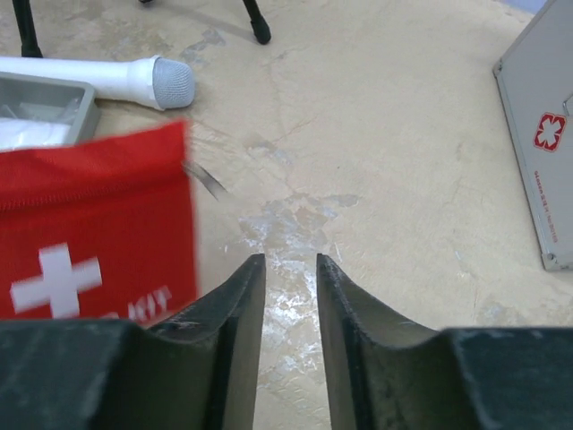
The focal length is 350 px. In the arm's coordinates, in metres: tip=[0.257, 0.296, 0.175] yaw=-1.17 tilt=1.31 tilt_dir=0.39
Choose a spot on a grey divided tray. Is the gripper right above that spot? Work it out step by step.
Grey divided tray: pixel (42, 98)
Going straight down, the gripper lands at: (280, 322)
Gap right in the image ≈ -0.232 m
Gap up in the image ≈ 0.198 m
Image right, in the arm's axes = (cos(yaw), sin(yaw)) = (cos(-1.17), sin(-1.17)) = (0.390, -0.921)
Image up, in the arm's axes = (-sin(yaw), cos(yaw)) = (0.921, 0.390)
Move = gap right × image right + gap up × image up = -0.232 × (0.390, -0.921) + 0.198 × (0.921, 0.390) = (0.092, 0.291) m
New position = tip + move = (0.257, 0.296) + (0.092, 0.291) = (0.349, 0.587) m
Length of the move = √(0.092² + 0.291²) = 0.305 m
Lined up (within 0.02 m)? 0.305 ≥ 0.02, so no
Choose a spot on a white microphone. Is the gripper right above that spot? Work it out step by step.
White microphone: pixel (158, 82)
Going straight down, the gripper lands at: (280, 322)
Gap right in the image ≈ -0.118 m
Gap up in the image ≈ 0.202 m
Image right, in the arm's axes = (cos(yaw), sin(yaw)) = (cos(-1.17), sin(-1.17)) = (0.390, -0.921)
Image up, in the arm's axes = (-sin(yaw), cos(yaw)) = (0.921, 0.390)
Move = gap right × image right + gap up × image up = -0.118 × (0.390, -0.921) + 0.202 × (0.921, 0.390) = (0.140, 0.187) m
New position = tip + move = (0.257, 0.296) + (0.140, 0.187) = (0.397, 0.483) m
Length of the move = √(0.140² + 0.187²) = 0.234 m
Lined up (within 0.02 m)? 0.234 ≥ 0.02, so no
